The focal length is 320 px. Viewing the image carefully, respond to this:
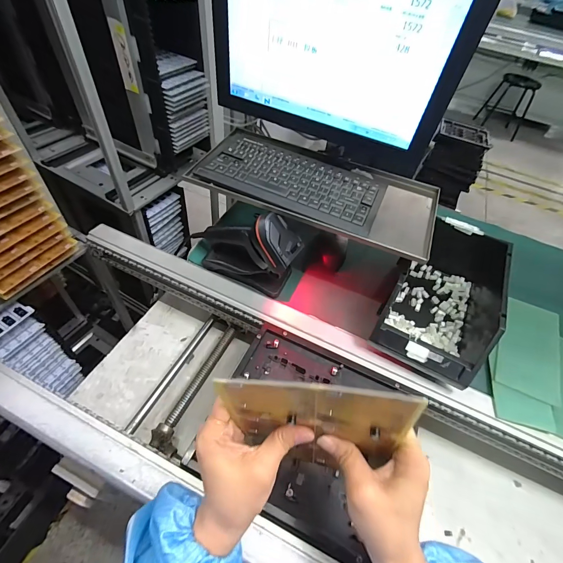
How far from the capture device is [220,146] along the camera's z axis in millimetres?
561

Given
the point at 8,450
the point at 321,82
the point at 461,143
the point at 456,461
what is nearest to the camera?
the point at 321,82

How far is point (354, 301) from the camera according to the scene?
1.859 ft

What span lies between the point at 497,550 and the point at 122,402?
0.608 m

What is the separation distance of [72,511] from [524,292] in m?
1.278

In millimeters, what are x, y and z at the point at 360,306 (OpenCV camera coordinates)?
(140, 45, 559)

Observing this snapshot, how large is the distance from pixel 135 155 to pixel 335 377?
69.7 cm

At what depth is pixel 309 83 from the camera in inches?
18.26

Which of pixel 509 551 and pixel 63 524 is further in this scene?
pixel 63 524

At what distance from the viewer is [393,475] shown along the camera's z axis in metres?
0.260

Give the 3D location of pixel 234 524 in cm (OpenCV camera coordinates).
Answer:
(-3.9, 20.0, 26.1)

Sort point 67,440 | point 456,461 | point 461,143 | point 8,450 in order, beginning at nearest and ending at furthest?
point 67,440 < point 456,461 < point 8,450 < point 461,143

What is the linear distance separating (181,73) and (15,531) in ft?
3.630

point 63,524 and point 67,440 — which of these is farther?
point 63,524

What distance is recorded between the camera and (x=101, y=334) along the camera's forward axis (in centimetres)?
111.1

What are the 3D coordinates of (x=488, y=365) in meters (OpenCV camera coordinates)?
(0.337, 0.136, 0.517)

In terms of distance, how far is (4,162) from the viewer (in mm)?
433

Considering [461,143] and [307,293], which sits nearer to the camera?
[307,293]

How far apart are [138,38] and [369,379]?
71.0cm

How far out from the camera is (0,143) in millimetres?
420

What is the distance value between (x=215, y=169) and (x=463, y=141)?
149.9cm

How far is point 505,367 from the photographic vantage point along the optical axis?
0.506 meters

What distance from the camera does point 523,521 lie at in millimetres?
482
